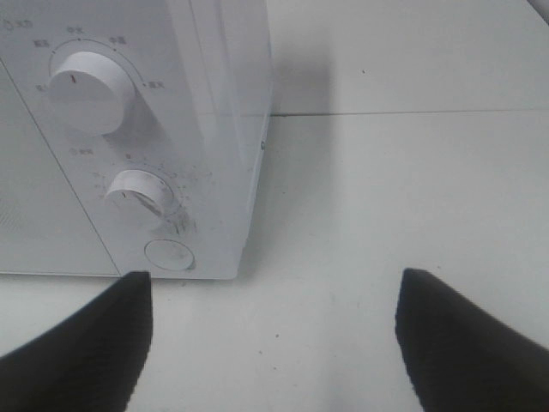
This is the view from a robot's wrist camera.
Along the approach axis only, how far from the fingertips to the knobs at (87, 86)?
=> 10.6 cm
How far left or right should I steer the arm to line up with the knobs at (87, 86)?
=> left by 8.5 cm
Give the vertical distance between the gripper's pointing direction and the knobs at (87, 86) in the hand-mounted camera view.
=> up by 4.5 cm
